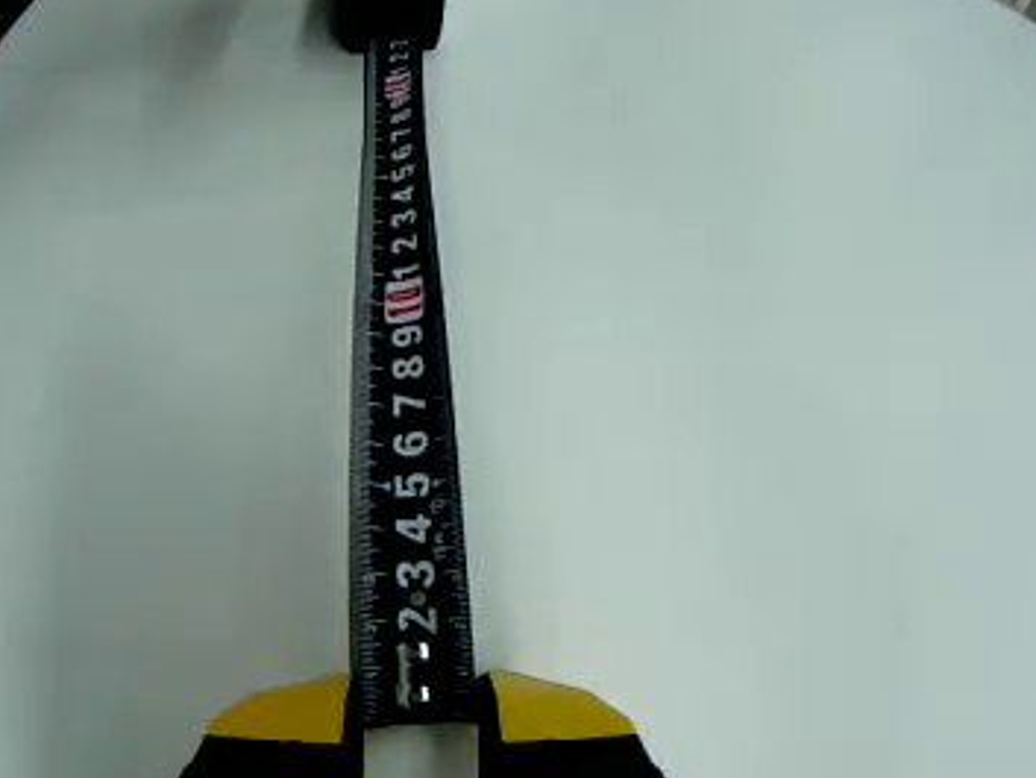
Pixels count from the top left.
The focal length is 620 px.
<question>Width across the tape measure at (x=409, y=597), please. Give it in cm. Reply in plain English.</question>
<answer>The real-world width of the tape measure at (x=409, y=597) is close to 2.4 cm.</answer>
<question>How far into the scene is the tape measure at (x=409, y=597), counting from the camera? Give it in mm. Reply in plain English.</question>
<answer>Relative to the camera, the tape measure at (x=409, y=597) sits at a depth of 122 mm.</answer>
